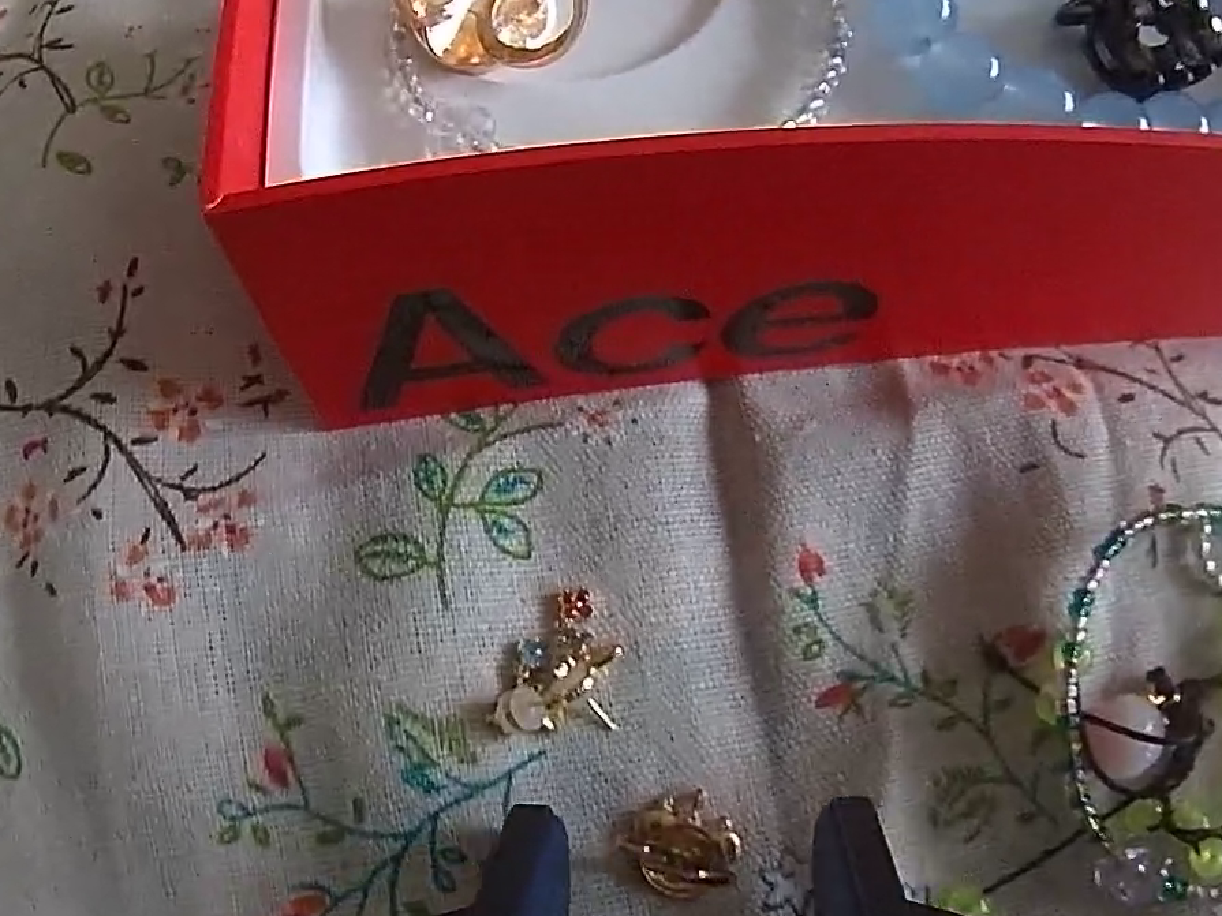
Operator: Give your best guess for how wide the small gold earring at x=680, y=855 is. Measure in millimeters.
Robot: 14 millimeters
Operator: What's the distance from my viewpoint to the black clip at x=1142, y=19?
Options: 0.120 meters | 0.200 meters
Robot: 0.120 meters
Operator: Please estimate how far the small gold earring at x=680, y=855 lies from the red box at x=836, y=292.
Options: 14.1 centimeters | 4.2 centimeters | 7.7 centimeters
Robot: 7.7 centimeters
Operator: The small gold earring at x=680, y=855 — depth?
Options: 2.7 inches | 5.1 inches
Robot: 5.1 inches
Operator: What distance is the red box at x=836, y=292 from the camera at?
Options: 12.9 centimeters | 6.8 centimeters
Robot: 12.9 centimeters
